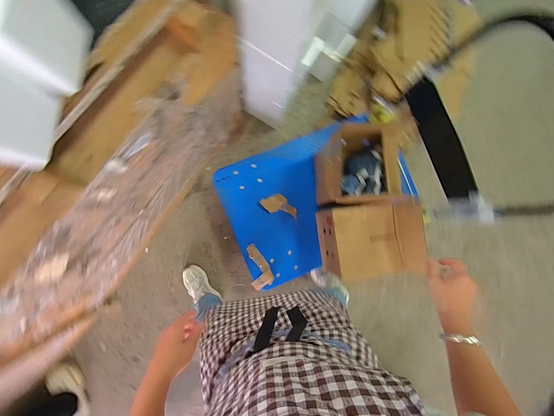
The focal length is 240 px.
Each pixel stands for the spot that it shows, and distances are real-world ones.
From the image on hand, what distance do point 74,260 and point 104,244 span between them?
10.4 cm

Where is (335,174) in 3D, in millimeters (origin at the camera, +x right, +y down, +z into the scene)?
(208, -119, 845)

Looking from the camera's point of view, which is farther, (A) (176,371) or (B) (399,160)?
(B) (399,160)

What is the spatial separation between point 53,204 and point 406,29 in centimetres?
152.4

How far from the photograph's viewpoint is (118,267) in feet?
3.239

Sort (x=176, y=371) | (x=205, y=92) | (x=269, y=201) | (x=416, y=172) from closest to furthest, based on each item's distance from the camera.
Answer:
(x=176, y=371), (x=205, y=92), (x=269, y=201), (x=416, y=172)

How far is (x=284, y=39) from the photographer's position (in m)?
0.668

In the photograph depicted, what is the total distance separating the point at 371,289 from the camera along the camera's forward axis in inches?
50.30

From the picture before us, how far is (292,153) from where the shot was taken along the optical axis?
1.104m

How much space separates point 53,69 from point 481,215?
105.9 cm

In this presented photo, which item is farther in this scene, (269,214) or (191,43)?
(269,214)

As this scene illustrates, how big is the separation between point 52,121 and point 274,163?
76.1 cm

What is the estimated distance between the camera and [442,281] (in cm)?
47.8

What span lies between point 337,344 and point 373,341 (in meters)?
1.006

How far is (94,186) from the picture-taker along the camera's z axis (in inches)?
21.26

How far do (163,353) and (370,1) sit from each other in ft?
4.115

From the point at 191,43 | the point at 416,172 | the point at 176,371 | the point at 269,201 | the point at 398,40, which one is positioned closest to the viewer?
the point at 176,371

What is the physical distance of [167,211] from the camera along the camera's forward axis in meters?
1.188

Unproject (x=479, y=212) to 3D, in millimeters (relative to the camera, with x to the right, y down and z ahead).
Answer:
(621, 13, 731)

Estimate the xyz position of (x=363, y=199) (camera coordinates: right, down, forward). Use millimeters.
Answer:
(309, -30, 846)

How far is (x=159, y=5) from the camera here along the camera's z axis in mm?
458

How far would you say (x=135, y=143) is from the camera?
1.879 feet

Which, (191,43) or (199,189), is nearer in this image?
(191,43)
